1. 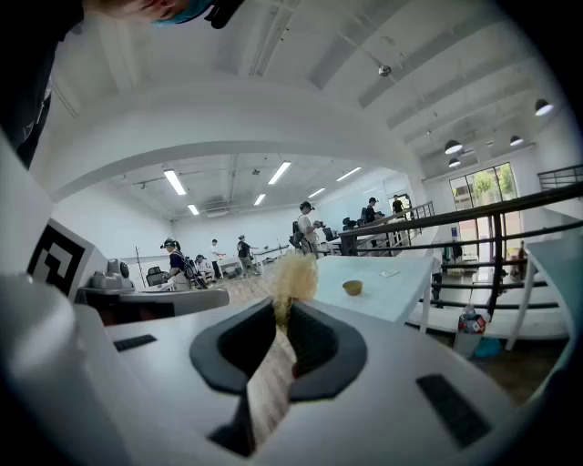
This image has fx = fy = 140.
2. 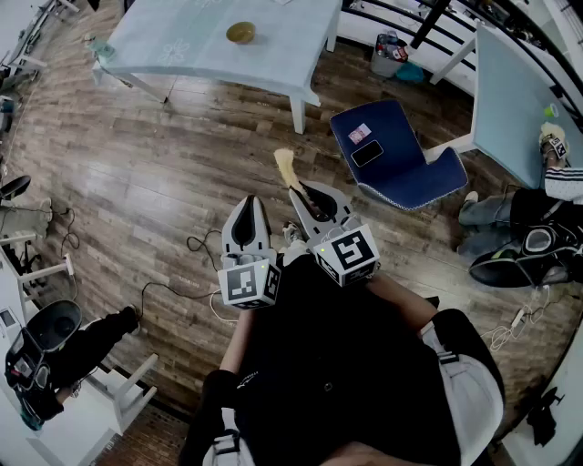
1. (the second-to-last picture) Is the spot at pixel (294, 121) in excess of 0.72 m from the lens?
yes
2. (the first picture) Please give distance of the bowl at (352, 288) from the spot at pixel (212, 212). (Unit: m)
approx. 5.79 m
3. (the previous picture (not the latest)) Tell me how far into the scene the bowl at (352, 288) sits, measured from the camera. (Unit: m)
approx. 0.67 m
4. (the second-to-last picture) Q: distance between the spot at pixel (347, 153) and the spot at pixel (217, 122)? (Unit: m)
approx. 1.85 m
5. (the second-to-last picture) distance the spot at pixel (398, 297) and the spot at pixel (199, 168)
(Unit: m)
approx. 4.04 m
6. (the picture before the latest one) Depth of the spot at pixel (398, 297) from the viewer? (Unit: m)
approx. 0.48 m
